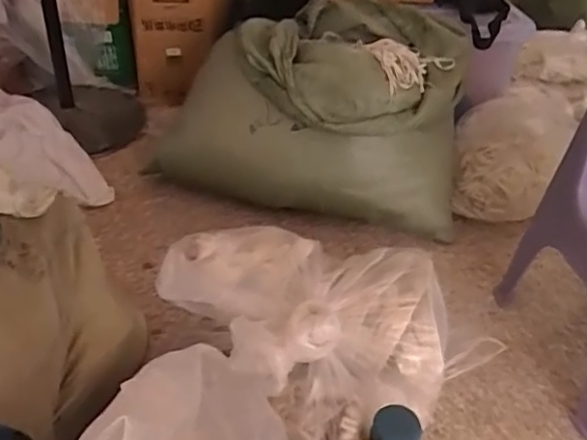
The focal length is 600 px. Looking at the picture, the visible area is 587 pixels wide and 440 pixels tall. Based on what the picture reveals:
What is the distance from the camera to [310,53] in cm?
121.8

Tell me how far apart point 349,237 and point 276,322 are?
530 mm

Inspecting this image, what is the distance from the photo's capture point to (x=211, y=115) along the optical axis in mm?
1379

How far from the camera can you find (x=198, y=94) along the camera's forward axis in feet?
4.64

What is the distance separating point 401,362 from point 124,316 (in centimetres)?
40.0

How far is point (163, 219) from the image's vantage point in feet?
4.73

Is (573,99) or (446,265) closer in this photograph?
(446,265)

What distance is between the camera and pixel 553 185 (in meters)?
1.05

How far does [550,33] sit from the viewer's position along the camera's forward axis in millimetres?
1675

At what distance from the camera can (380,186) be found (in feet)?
4.24

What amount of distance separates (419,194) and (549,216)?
304 mm

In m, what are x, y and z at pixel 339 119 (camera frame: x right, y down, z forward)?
(0.096, -0.209, 1.236)

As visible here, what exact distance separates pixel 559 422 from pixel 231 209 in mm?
810

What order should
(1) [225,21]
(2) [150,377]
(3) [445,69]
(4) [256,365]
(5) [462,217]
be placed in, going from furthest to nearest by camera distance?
1. (1) [225,21]
2. (5) [462,217]
3. (3) [445,69]
4. (4) [256,365]
5. (2) [150,377]

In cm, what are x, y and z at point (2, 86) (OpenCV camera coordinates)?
(-80.3, -37.2, 171.6)

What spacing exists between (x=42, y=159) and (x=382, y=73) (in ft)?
2.70

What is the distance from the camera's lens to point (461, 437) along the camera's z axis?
100.3 cm

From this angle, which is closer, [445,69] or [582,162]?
[582,162]

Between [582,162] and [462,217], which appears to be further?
[462,217]

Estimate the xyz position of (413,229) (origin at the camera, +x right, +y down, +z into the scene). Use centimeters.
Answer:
(27.4, 2.1, 135.4)

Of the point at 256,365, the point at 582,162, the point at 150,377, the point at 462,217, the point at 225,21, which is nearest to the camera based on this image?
the point at 150,377

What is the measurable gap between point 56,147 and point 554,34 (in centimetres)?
137.9

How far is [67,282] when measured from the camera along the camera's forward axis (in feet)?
2.87
